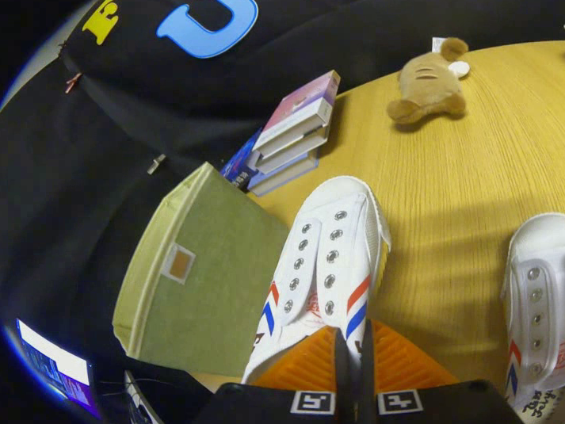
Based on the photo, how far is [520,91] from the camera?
0.727 feet

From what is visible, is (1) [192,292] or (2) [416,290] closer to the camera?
(2) [416,290]

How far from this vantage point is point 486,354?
0.407ft

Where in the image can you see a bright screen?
(54, 368)

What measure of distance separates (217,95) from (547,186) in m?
0.938

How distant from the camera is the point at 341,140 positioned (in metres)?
0.470

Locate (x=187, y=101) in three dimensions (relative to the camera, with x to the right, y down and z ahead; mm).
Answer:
(-393, -469, 864)

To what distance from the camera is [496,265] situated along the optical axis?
161 millimetres

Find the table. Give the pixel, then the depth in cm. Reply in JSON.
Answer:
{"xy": [540, 162], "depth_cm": 16.5}

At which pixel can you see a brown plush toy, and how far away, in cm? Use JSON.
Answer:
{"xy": [429, 84], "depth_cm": 29.2}

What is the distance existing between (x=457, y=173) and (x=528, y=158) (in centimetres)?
9.0

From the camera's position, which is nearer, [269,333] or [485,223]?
[269,333]

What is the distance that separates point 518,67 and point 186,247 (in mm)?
609

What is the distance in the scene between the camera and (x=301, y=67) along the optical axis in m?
0.644

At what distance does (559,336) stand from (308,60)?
797 mm

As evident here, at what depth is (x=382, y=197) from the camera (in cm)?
30.9

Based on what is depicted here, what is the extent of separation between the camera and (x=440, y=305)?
182mm

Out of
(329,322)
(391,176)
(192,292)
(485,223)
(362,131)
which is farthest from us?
(362,131)

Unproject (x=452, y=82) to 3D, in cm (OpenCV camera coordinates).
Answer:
(23.2, -22.9, 27.9)

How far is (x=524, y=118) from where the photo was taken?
0.657 feet
